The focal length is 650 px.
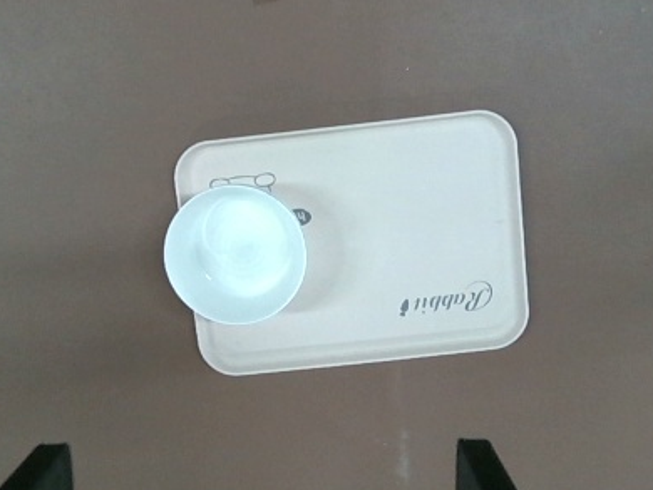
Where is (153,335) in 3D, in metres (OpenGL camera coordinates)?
(-0.163, -0.084, -0.611)

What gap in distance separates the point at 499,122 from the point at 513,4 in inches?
4.04

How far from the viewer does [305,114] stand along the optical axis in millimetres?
572

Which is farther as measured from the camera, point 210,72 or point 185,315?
point 185,315

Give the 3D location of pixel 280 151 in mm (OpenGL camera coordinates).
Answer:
(-41, 84, -577)

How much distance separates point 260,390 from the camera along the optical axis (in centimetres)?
62.2

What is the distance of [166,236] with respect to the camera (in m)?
0.539

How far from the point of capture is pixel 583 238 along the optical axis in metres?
0.596

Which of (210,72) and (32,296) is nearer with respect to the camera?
(210,72)

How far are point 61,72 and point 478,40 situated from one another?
0.369m

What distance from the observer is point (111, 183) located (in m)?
0.582

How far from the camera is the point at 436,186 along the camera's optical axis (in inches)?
22.98

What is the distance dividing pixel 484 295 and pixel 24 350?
0.436m

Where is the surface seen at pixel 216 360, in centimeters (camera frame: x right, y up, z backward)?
(-10.3, -10.8, -61.4)

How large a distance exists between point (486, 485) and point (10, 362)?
0.591 meters

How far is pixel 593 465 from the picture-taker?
2.095 feet

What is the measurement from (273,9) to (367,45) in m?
0.088

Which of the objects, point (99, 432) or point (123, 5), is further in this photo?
point (99, 432)

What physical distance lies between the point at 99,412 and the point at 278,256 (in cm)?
23.6

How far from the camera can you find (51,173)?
58.0 cm

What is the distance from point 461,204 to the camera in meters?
0.587
